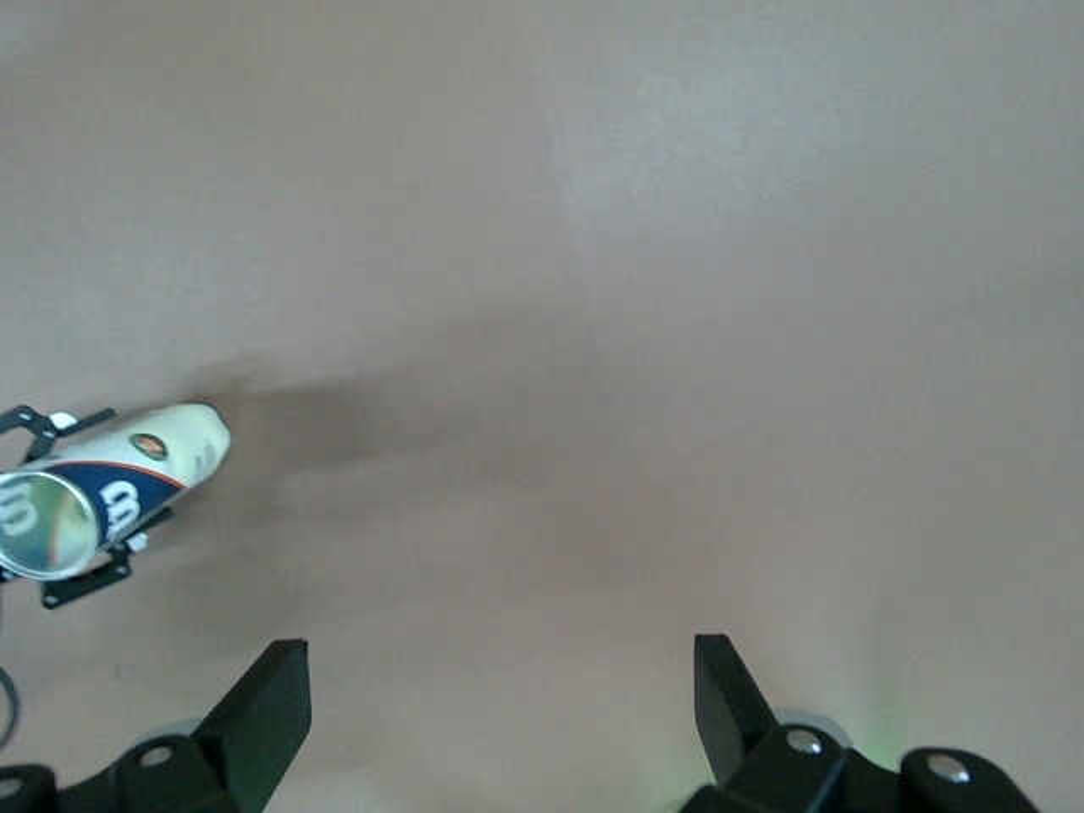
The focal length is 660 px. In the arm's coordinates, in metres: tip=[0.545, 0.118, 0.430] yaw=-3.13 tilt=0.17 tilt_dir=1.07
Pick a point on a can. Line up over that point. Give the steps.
Can: pixel (70, 503)
Spot straight below the gripper: (568, 351)
Gap right in the image ≈ -0.308 m
Gap up in the image ≈ -0.060 m
Image right, in the arm's axes = (cos(yaw), sin(yaw)) = (cos(-3.13), sin(-3.13)) = (-1.000, -0.012)
Image up, in the arm's axes = (-sin(yaw), cos(yaw)) = (0.012, -1.000)
Move = gap right × image right + gap up × image up = -0.308 × (-1.000, -0.012) + (-0.060) × (0.012, -1.000) = (0.307, 0.064) m
New position = tip + move = (0.545, 0.118) + (0.307, 0.064) = (0.852, 0.182) m
Length of the move = √(0.307² + 0.064²) = 0.314 m
Already lined up (within 0.02 m)? 0.314 ≥ 0.02, so no
